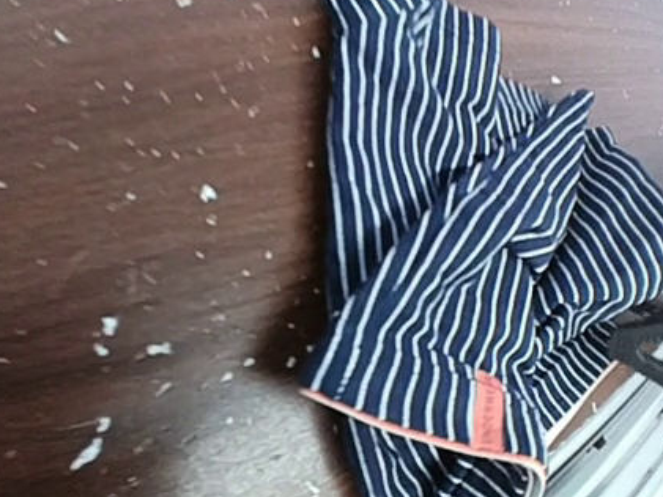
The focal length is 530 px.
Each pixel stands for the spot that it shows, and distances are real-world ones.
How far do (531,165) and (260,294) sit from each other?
0.425 feet

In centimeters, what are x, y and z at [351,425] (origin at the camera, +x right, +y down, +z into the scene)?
(0.7, 5.8, 16.7)

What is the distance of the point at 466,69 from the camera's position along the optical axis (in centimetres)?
20.3

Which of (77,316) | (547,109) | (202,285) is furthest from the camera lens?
(547,109)

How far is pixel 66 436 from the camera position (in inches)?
4.97

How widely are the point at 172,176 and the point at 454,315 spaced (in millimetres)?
105

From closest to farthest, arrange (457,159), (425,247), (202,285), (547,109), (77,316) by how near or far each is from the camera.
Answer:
(77,316) → (202,285) → (425,247) → (457,159) → (547,109)

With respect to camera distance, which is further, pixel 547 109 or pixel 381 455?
pixel 547 109

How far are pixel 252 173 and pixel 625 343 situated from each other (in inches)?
7.03

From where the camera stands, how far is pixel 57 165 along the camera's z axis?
0.137 m

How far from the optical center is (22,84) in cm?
13.3

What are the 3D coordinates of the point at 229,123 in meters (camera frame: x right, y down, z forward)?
(-0.033, -0.041, 0.168)

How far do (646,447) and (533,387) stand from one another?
0.538 feet

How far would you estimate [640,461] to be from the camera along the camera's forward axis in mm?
282

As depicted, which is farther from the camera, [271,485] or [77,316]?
[271,485]

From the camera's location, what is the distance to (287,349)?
0.545 feet

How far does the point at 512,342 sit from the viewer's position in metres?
0.192

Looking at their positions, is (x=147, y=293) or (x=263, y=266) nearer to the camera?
(x=147, y=293)

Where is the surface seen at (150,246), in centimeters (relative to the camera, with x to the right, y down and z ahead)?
(-5.3, -0.1, 14.8)

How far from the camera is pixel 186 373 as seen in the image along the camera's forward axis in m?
0.148

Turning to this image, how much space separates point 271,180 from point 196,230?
3.2 cm

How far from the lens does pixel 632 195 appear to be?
22.3 cm

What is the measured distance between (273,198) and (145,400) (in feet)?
0.247
